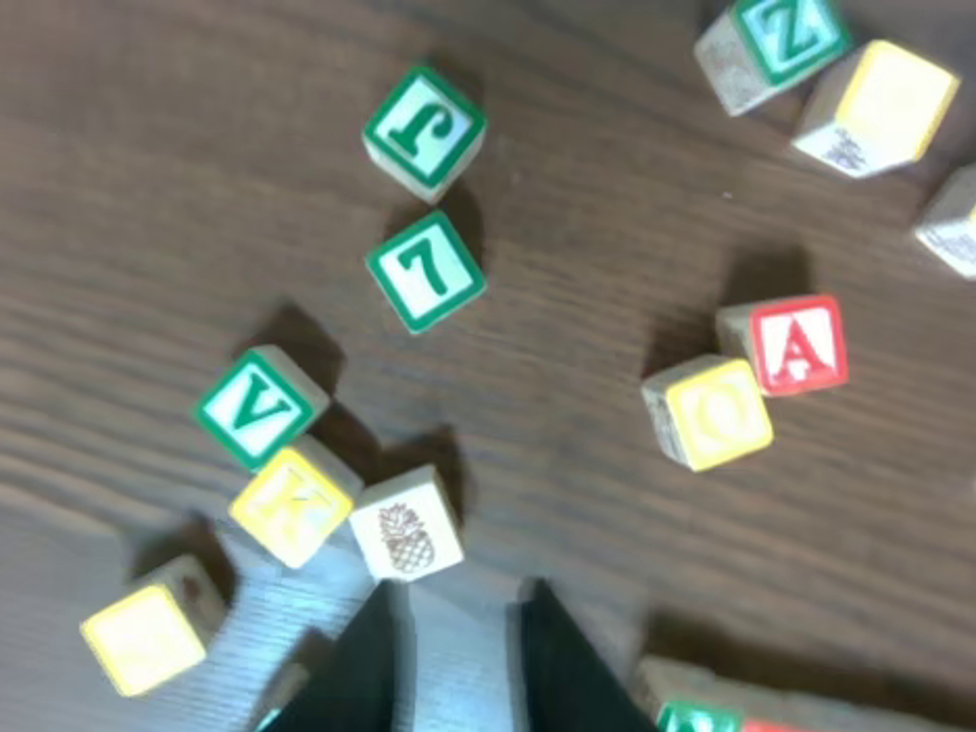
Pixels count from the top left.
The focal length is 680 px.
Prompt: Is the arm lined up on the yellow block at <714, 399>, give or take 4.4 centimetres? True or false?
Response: False.

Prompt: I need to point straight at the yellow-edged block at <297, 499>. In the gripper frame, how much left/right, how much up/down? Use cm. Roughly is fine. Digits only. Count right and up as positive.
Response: -5, -6

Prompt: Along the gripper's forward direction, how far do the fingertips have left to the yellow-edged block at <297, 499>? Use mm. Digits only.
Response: 112

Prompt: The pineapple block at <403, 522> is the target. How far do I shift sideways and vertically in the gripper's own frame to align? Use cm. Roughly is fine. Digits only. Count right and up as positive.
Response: -2, -7

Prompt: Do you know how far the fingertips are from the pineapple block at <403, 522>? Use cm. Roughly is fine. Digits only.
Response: 13

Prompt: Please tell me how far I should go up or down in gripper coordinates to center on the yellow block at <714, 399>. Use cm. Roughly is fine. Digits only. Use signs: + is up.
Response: -3

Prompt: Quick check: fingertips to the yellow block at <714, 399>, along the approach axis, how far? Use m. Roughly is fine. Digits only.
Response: 0.13

